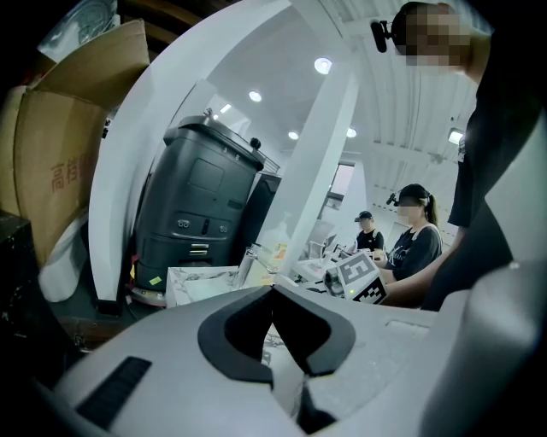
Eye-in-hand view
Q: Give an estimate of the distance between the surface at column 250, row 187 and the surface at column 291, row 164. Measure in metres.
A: 0.304 metres.
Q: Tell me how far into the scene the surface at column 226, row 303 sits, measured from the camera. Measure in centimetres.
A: 7.1 centimetres.
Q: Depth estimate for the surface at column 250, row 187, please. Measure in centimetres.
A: 79.9 centimetres.
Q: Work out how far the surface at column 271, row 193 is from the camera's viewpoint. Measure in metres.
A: 1.011 metres.
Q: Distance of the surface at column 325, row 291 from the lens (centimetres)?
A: 22.1 centimetres.
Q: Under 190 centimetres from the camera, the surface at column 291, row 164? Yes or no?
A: Yes.
